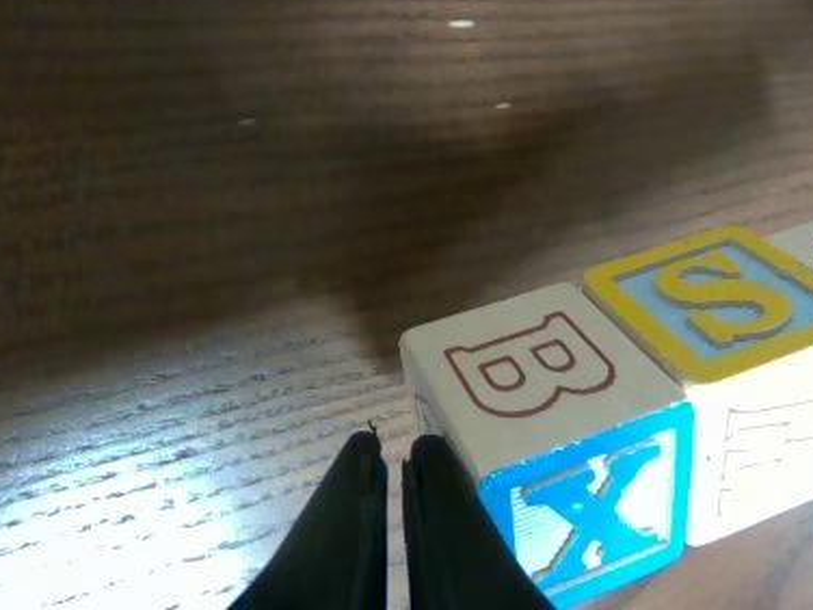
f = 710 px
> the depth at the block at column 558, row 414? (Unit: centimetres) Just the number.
8.5
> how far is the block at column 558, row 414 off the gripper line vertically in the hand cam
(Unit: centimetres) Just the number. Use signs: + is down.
-1.4
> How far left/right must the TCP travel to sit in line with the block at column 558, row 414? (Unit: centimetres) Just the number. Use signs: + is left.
-2.0
